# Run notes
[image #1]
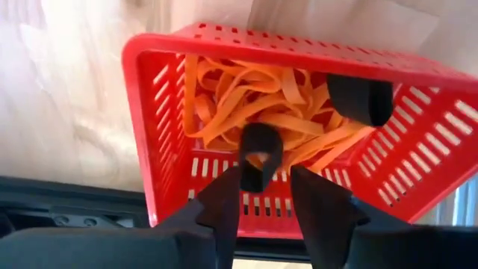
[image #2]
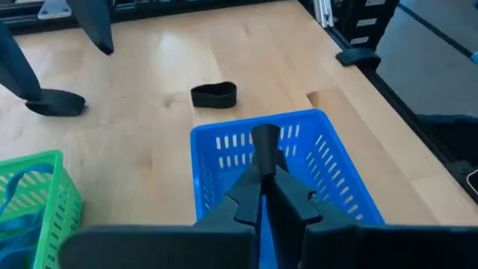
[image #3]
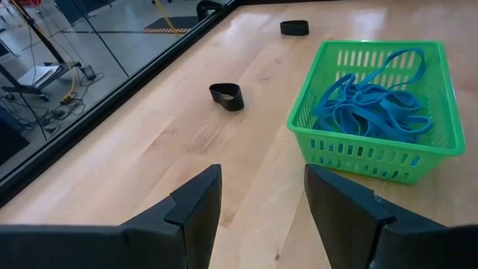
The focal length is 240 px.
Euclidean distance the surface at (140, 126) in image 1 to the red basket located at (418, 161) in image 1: 145 millimeters.
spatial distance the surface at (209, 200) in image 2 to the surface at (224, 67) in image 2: 208 millimeters.
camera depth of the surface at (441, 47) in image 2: 1634 millimeters.
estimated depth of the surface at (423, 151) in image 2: 245 millimeters.
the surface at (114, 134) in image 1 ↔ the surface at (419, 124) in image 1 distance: 186 millimeters.
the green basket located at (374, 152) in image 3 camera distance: 173 millimeters.
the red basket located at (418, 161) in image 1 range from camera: 135 millimeters.
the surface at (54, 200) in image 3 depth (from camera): 261 millimeters.
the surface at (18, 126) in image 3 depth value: 2156 millimeters.
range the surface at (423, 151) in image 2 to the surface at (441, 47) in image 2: 1928 millimeters.
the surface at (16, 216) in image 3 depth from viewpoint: 255 millimeters.
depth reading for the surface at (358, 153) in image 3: 183 millimeters.
